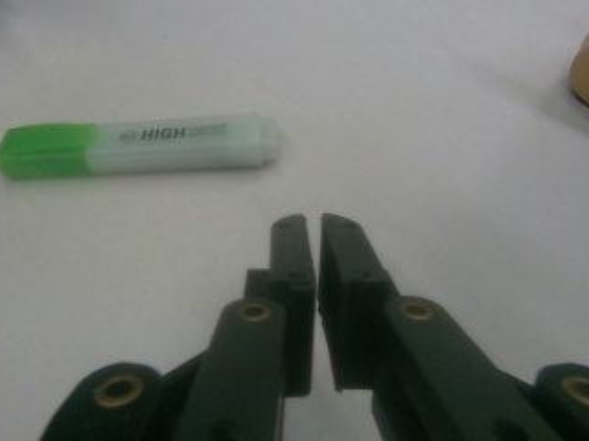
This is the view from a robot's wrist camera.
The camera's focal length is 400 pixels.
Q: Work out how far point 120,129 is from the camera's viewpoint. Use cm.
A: 17.2cm.
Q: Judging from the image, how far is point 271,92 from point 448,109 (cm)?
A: 9.1cm.
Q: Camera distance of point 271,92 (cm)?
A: 21.1cm.
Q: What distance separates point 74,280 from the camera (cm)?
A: 14.7cm.
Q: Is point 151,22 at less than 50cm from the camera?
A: Yep.
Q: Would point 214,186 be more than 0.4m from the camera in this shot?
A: Nope.
